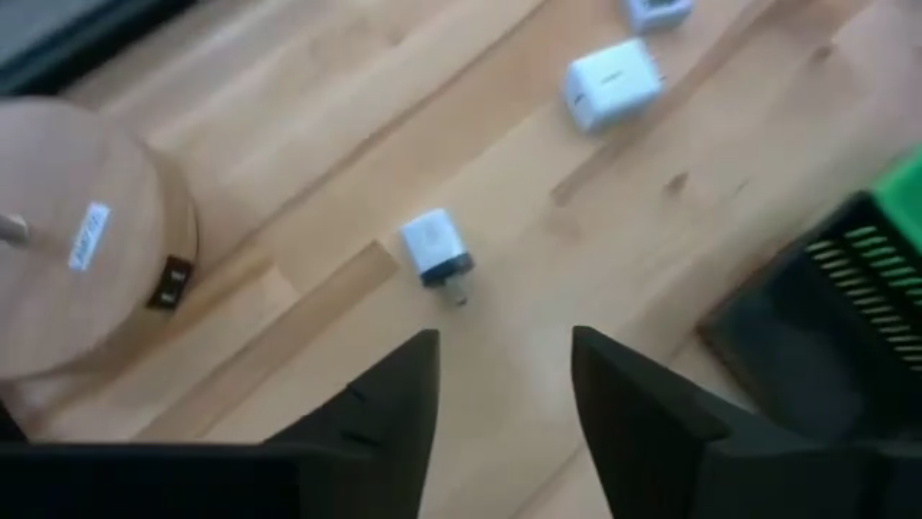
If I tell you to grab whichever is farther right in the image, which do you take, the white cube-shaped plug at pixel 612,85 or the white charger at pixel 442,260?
the white cube-shaped plug
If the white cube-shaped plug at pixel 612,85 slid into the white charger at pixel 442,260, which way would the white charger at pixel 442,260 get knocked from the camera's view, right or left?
left
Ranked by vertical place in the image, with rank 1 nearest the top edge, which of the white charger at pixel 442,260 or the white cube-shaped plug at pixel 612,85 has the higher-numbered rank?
the white charger
